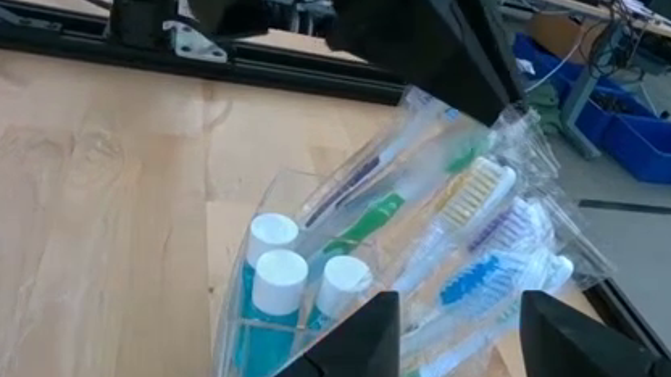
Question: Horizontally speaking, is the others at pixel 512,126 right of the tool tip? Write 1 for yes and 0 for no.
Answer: 1

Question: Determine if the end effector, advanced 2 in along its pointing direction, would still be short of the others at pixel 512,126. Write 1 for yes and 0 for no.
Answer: 1

